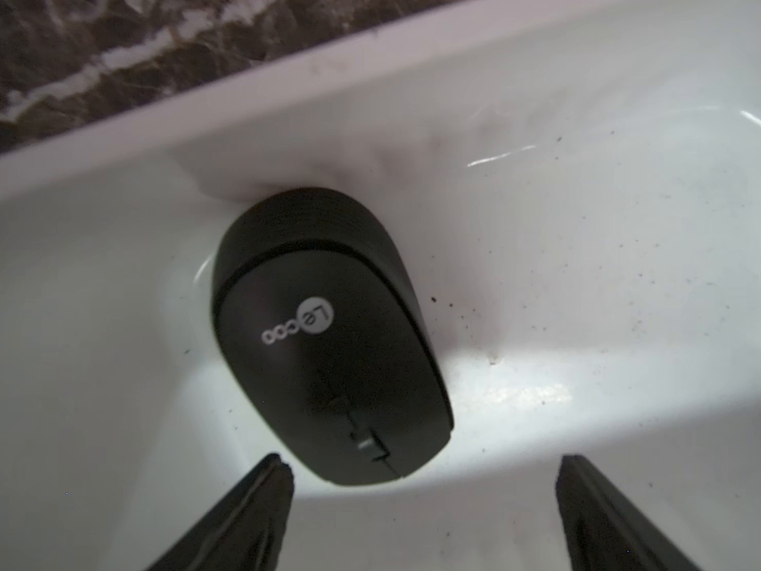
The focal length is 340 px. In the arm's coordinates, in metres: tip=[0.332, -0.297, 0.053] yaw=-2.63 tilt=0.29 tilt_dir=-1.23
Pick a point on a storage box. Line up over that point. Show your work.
Storage box: at (635, 104)
Going straight down, the gripper lands at: (422, 444)
Offset right in the picture ≈ 0.068 m
Offset up in the picture ≈ 0.097 m
Picture right, in the arm's axes = (cos(yaw), sin(yaw)) = (cos(-2.63), sin(-2.63)) = (-0.872, -0.490)
Picture up, in the arm's axes = (-sin(yaw), cos(yaw)) = (0.490, -0.872)
Move = offset right * picture right + offset up * picture up = 0.068 * (-0.872, -0.490) + 0.097 * (0.490, -0.872) = (-0.012, -0.118) m
New position = tip + move = (0.332, -0.297) + (-0.012, -0.118) = (0.320, -0.415) m
Distance to move = sqrt((-0.012)^2 + (-0.118)^2) = 0.119 m
Lined up already (within 0.02 m)? 0.119 >= 0.02, so no
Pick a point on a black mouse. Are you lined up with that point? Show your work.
Black mouse: at (325, 339)
Going straight down, the gripper lands at: (422, 444)
Offset right in the picture ≈ -0.025 m
Offset up in the picture ≈ 0.035 m
Picture right, in the arm's axes = (cos(yaw), sin(yaw)) = (cos(-2.63), sin(-2.63)) = (-0.872, -0.490)
Picture up, in the arm's axes = (-sin(yaw), cos(yaw)) = (0.490, -0.872)
Move = offset right * picture right + offset up * picture up = -0.025 * (-0.872, -0.490) + 0.035 * (0.490, -0.872) = (0.039, -0.018) m
New position = tip + move = (0.332, -0.297) + (0.039, -0.018) = (0.371, -0.315) m
Distance to move = sqrt(0.039^2 + (-0.018)^2) = 0.043 m
Lined up (within 0.02 m)? 0.043 >= 0.02, so no
